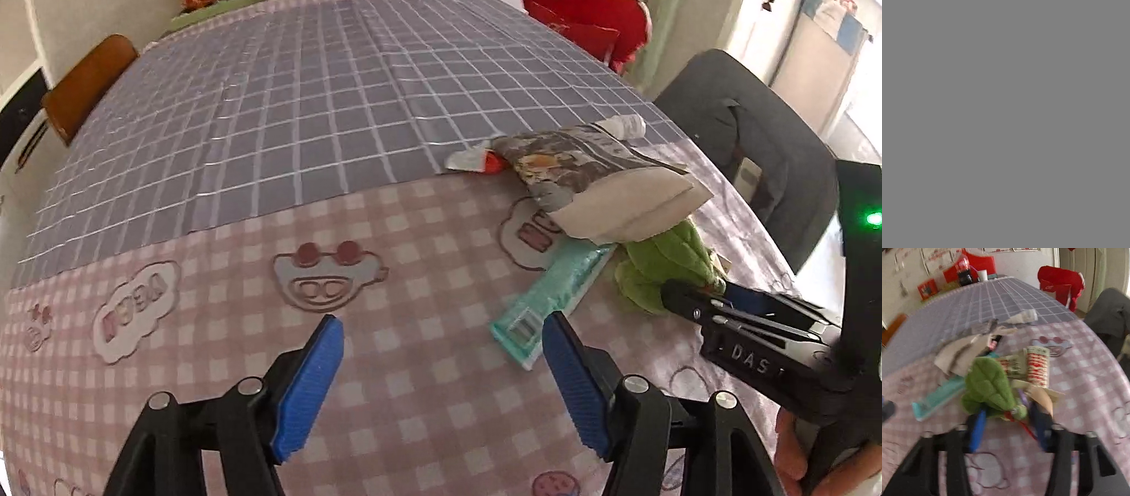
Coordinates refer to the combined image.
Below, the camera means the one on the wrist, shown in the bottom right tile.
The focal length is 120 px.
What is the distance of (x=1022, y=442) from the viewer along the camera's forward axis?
10.4 cm

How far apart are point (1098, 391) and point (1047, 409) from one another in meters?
0.09

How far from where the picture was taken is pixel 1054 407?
120 millimetres

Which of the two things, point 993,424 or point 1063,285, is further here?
point 1063,285

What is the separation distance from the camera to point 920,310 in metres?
0.56

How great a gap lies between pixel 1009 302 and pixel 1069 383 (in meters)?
0.28

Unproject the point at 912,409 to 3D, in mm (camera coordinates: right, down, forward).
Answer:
(-159, 62, 144)

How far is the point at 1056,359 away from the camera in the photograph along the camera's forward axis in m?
0.16

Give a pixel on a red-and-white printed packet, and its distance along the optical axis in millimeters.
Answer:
(1037, 366), 144 millimeters

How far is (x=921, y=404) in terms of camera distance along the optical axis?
13.9 centimetres

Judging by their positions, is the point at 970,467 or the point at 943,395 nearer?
the point at 970,467

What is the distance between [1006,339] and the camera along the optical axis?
19.9 centimetres

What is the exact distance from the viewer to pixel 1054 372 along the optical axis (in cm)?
14.7

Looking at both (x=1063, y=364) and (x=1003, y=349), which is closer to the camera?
(x=1063, y=364)

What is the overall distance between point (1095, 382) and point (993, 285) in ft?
1.97

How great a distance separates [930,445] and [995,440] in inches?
2.84

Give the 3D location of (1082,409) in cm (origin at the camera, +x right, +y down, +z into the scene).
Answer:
(8.9, 4.4, 11.1)

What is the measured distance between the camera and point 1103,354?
14.9cm

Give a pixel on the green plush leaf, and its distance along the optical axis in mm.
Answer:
[988, 381], 109 mm
